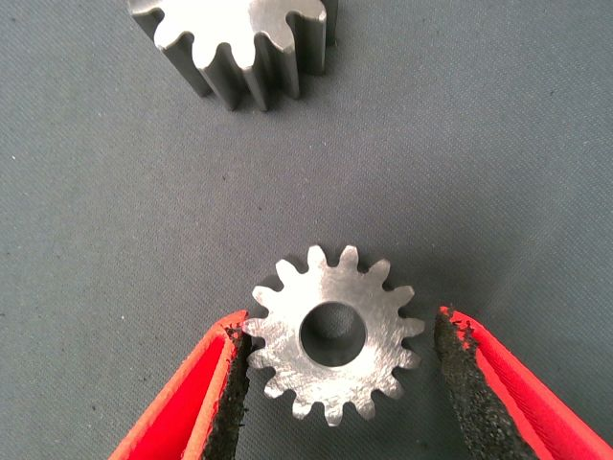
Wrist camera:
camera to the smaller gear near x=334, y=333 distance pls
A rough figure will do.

roughly 0.10 metres

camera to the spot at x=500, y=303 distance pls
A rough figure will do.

roughly 0.10 metres

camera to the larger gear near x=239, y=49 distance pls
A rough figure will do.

roughly 0.07 metres

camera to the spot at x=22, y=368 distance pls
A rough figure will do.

roughly 0.10 metres

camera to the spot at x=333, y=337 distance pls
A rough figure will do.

roughly 0.10 metres

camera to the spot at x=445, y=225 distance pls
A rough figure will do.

roughly 0.10 metres

